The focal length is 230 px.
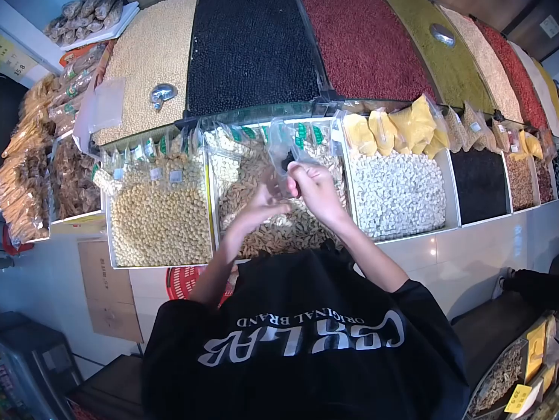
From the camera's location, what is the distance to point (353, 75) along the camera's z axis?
1.972 feet

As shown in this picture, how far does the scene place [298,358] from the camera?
214mm

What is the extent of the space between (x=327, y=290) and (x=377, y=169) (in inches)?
20.14

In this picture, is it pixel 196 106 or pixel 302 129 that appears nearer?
pixel 196 106

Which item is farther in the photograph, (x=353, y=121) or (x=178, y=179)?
(x=353, y=121)

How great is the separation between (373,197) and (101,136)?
946 millimetres

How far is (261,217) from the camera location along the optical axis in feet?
1.527

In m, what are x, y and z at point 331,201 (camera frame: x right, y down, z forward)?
(0.075, -0.013, 0.333)

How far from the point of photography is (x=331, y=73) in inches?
24.21

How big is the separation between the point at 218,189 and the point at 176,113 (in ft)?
0.921

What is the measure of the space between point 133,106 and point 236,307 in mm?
689

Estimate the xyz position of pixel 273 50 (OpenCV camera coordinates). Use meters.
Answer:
(-0.014, -0.492, 0.594)

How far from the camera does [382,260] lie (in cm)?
35.0

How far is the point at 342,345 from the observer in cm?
22.2

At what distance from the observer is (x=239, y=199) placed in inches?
27.36

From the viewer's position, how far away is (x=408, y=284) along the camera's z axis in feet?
1.159

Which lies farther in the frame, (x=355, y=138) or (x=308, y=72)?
(x=355, y=138)

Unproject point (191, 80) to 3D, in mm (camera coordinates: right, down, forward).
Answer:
(-270, -404, 599)

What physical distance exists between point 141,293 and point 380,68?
2.082 metres

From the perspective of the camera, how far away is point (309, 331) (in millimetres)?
252

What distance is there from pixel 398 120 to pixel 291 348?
69.3 cm
